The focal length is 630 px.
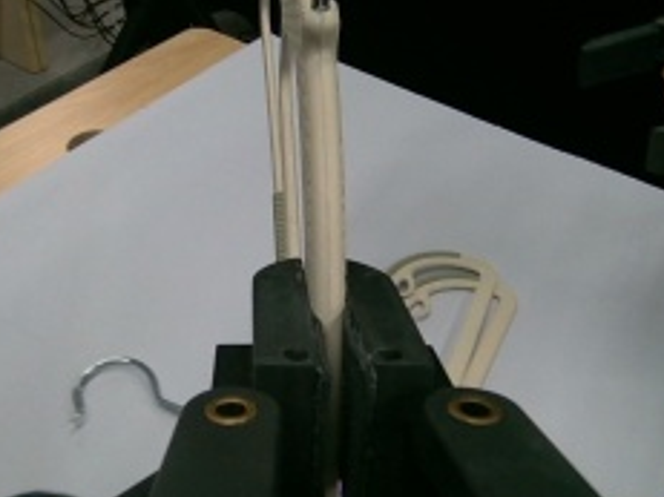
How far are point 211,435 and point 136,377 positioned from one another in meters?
0.327

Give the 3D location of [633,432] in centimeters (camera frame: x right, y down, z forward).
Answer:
(18.1, 11.2, 39.7)

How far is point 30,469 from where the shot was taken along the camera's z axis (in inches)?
12.51

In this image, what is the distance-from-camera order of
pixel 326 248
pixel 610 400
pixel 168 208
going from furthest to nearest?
pixel 168 208, pixel 610 400, pixel 326 248

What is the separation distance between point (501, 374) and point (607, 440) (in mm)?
70

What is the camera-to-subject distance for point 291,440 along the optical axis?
0.078 meters

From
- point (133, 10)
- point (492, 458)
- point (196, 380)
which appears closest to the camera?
point (492, 458)

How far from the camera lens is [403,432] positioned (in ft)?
0.263

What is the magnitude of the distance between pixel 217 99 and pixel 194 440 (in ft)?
1.856

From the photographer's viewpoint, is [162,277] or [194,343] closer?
[194,343]

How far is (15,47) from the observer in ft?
5.364

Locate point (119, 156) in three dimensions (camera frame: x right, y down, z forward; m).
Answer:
(-0.180, -0.078, 0.514)

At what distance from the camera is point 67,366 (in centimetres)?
36.6

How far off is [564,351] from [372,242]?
0.153 metres

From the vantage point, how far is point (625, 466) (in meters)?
0.379

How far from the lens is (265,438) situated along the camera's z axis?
65mm

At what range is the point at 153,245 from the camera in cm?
44.8

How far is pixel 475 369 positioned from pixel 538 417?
46 mm

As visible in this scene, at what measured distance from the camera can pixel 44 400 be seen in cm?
34.7

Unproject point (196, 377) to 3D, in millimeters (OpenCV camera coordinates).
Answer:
(-84, 80, 375)

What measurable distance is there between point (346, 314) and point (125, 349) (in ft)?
1.059

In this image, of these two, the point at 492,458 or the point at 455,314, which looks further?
the point at 455,314

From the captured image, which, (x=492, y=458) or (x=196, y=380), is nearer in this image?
(x=492, y=458)
